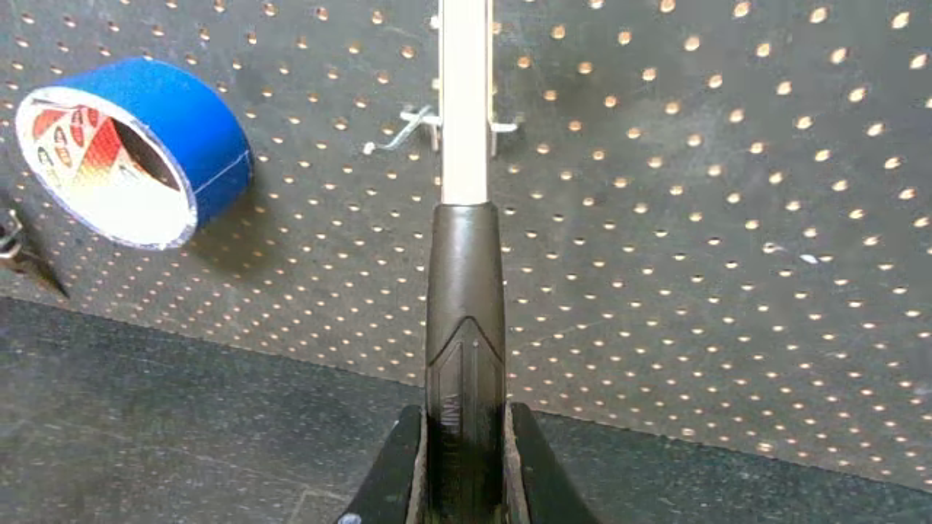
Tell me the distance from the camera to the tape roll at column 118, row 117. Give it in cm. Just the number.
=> 21.8
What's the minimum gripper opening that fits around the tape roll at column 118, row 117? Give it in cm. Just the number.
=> 10.1
